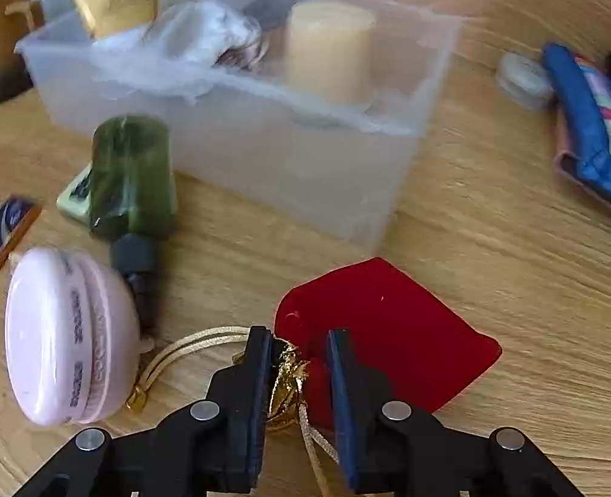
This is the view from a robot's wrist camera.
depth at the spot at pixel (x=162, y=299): 0.156 m.
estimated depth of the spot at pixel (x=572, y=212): 0.216 m.
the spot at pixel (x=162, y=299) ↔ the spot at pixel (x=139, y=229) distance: 0.034 m.
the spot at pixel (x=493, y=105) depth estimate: 0.284 m.
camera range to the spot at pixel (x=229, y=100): 0.139 m.
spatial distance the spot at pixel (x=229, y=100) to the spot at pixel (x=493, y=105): 0.255 m.
